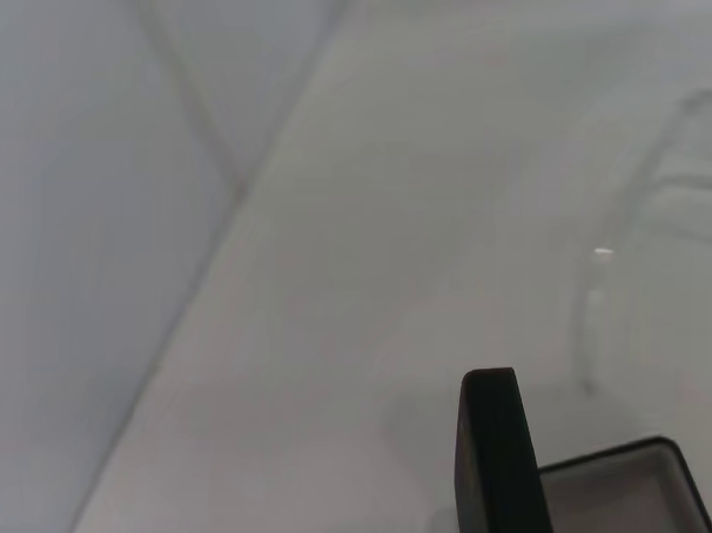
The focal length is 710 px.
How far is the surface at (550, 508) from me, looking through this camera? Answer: 29.0cm
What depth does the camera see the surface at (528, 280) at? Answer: 37.6cm
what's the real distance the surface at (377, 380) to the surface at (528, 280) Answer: 9.5cm
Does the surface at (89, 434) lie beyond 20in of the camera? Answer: no
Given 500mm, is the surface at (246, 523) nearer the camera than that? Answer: yes
